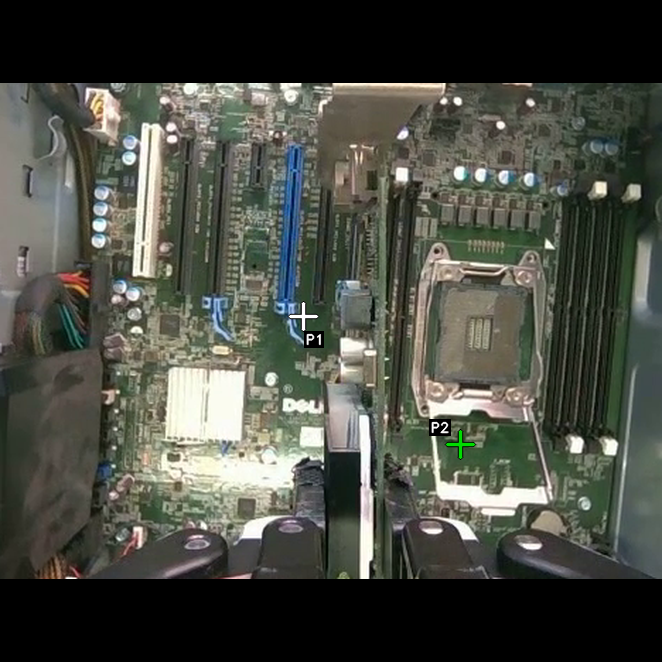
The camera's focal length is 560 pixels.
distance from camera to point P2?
13.3 in
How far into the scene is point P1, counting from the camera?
12.9 in
